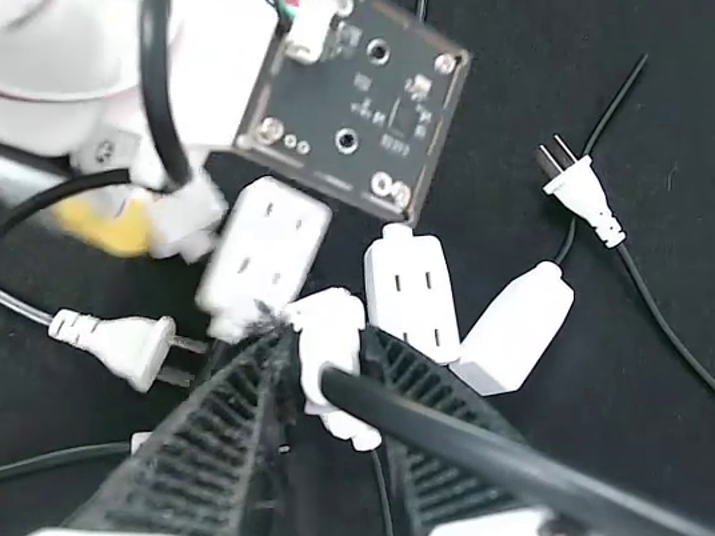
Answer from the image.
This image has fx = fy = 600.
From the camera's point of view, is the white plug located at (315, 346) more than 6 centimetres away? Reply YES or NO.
YES
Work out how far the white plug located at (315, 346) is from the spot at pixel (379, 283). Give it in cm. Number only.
9.9
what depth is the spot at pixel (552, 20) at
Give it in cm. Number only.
28.9
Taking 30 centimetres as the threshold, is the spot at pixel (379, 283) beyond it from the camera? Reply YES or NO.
NO
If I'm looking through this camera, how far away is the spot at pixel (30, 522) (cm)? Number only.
20.0
